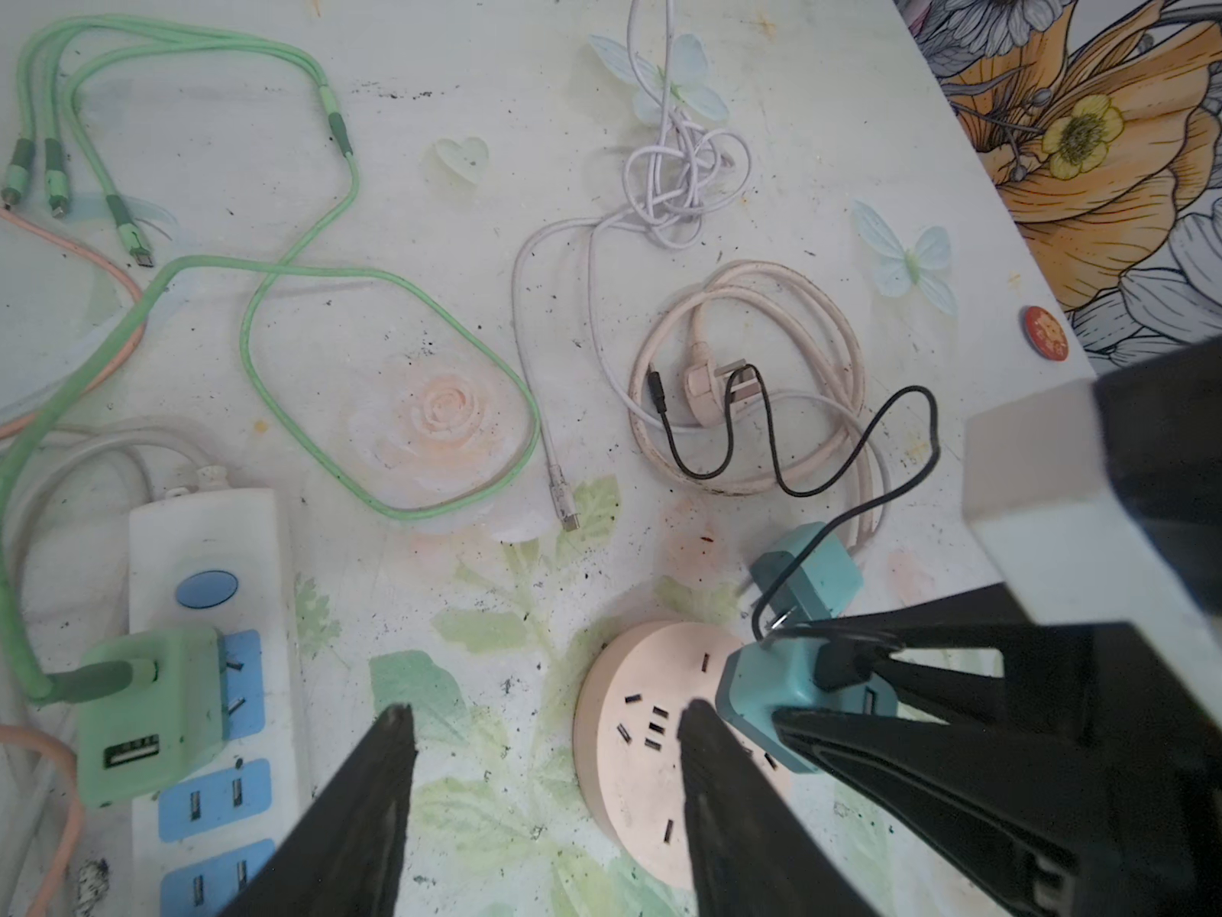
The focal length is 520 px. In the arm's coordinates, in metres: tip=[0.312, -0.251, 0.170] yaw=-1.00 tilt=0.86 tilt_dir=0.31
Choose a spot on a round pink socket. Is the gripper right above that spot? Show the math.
Round pink socket: pixel (616, 793)
Spot straight below the gripper: (448, 683)
Offset right in the picture ≈ 0.069 m
Offset up in the picture ≈ -0.039 m
Picture right, in the arm's axes = (cos(yaw), sin(yaw)) = (cos(-1.00), sin(-1.00)) = (0.540, -0.841)
Picture up, in the arm's axes = (-sin(yaw), cos(yaw)) = (0.841, 0.540)
Move = offset right × picture right + offset up × picture up = 0.069 × (0.540, -0.841) + (-0.039) × (0.841, 0.540) = (0.004, -0.079) m
New position = tip + move = (0.312, -0.251) + (0.004, -0.079) = (0.316, -0.330) m
Distance to move = √(0.004² + (-0.079)²) = 0.079 m
Lined up (within 0.02 m)? 0.079 ≥ 0.02, so no
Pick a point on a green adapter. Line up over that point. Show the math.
Green adapter: pixel (153, 708)
Spot straight below the gripper: (448, 683)
Offset right in the picture ≈ -0.090 m
Offset up in the picture ≈ 0.001 m
Picture right, in the arm's axes = (cos(yaw), sin(yaw)) = (cos(-1.00), sin(-1.00)) = (0.540, -0.841)
Picture up, in the arm's axes = (-sin(yaw), cos(yaw)) = (0.841, 0.540)
Move = offset right × picture right + offset up × picture up = -0.090 × (0.540, -0.841) + 0.001 × (0.841, 0.540) = (-0.048, 0.076) m
New position = tip + move = (0.312, -0.251) + (-0.048, 0.076) = (0.264, -0.175) m
Distance to move = √((-0.048)² + 0.076²) = 0.090 m
Already lined up (within 0.02 m)? 0.090 ≥ 0.02, so no
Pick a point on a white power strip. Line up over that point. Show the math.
White power strip: pixel (204, 539)
Spot straight below the gripper: (448, 683)
Offset right in the picture ≈ -0.099 m
Offset up in the picture ≈ 0.052 m
Picture right, in the arm's axes = (cos(yaw), sin(yaw)) = (cos(-1.00), sin(-1.00)) = (0.540, -0.841)
Picture up, in the arm's axes = (-sin(yaw), cos(yaw)) = (0.841, 0.540)
Move = offset right × picture right + offset up × picture up = -0.099 × (0.540, -0.841) + 0.052 × (0.841, 0.540) = (-0.010, 0.111) m
New position = tip + move = (0.312, -0.251) + (-0.010, 0.111) = (0.302, -0.140) m
Distance to move = √((-0.010)² + 0.111²) = 0.111 m
Already lined up (within 0.02 m)? 0.111 ≥ 0.02, so no
